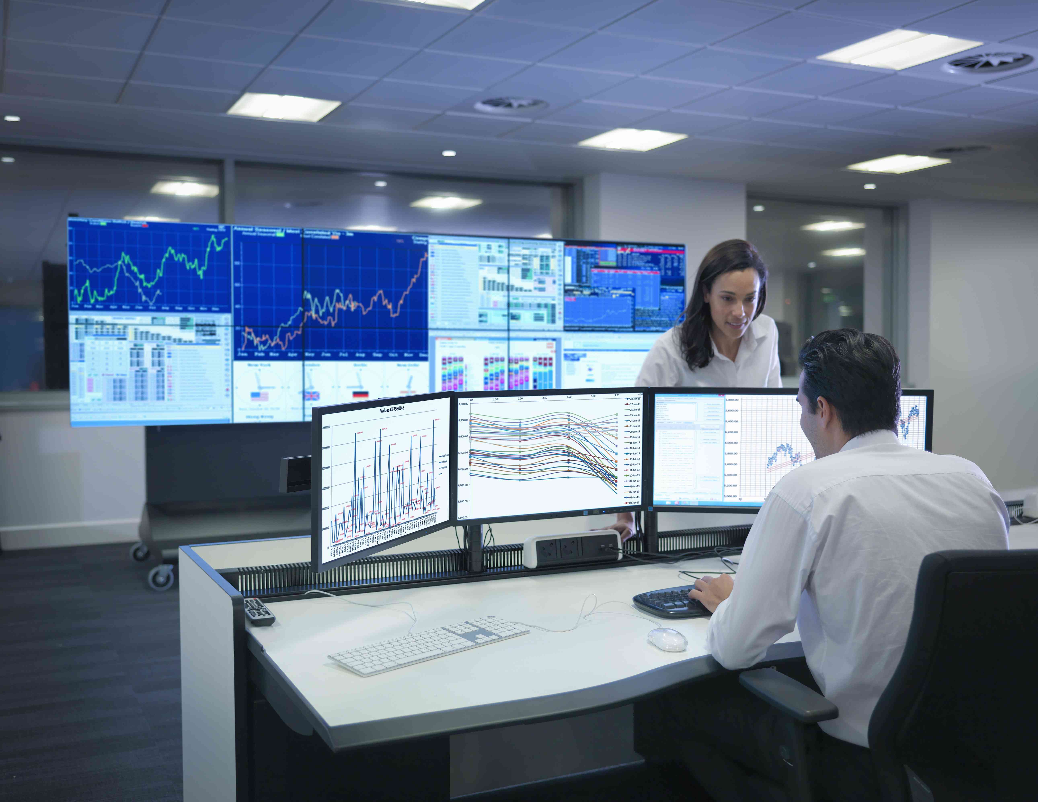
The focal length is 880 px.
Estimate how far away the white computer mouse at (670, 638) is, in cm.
154.7
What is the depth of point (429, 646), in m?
1.52
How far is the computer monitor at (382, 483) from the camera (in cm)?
175.1
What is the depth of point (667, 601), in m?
1.76
